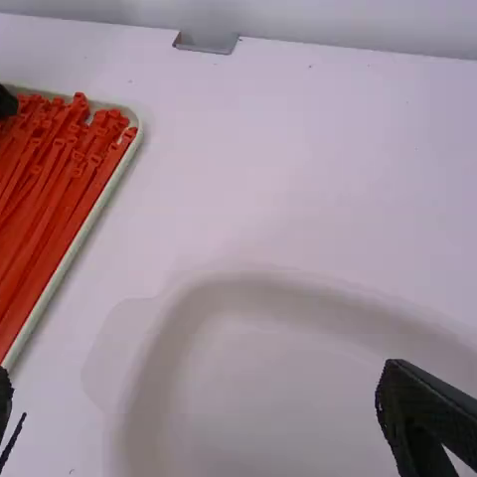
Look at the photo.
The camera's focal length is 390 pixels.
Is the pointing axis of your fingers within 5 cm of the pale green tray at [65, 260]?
Nope
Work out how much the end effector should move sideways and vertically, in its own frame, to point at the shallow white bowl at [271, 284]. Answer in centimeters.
right: 4.3 / down: 4.5
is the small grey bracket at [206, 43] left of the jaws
Nope
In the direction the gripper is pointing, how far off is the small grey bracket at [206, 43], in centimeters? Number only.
38.3
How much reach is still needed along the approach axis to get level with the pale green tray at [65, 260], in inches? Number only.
6.7
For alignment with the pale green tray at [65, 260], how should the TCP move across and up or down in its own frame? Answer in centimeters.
left: 9.1 / down: 5.8
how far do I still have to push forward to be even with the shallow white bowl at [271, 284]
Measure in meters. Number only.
0.119
